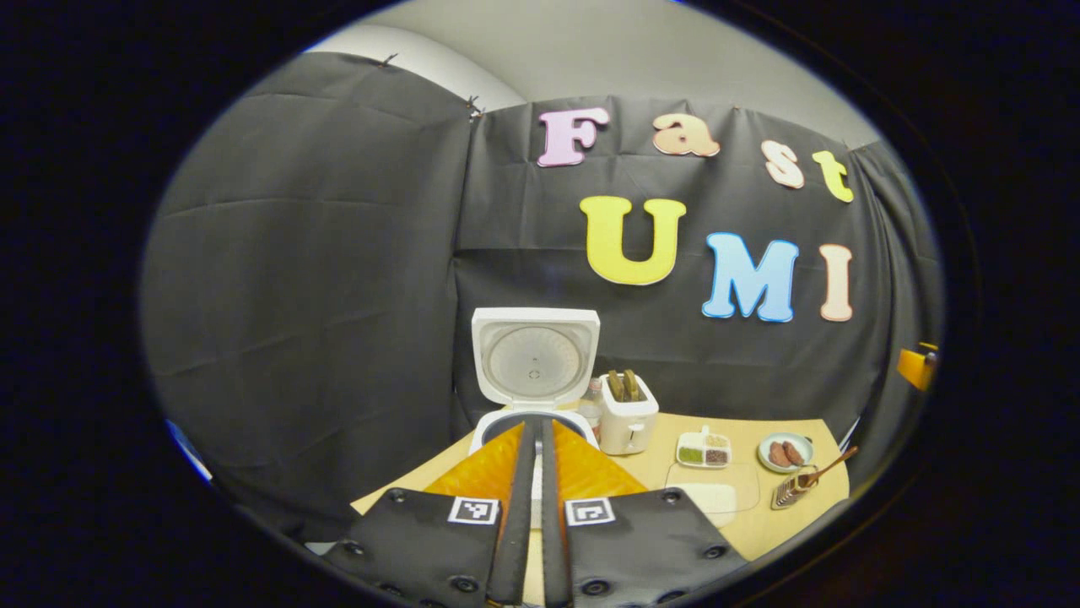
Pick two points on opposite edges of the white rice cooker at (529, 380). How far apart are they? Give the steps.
Real size ≈ 25.9 cm
Endpoints: (478, 380), (588, 381)
Size in pixels = √((588 − 478)² + (381 − 380)²) = 110 px
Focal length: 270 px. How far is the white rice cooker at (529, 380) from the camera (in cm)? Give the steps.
Distance from the camera = focal length × real size ÷ size in pixels = 270 × 25.9 ÷ 110 = 63.6 cm
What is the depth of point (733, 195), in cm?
72.0
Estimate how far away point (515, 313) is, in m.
0.552
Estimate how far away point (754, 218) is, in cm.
69.7
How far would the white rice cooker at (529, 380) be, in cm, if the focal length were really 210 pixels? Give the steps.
Distance from the camera = focal length × real size ÷ size in pixels = 210 × 25.9 ÷ 110 = 49.4 cm
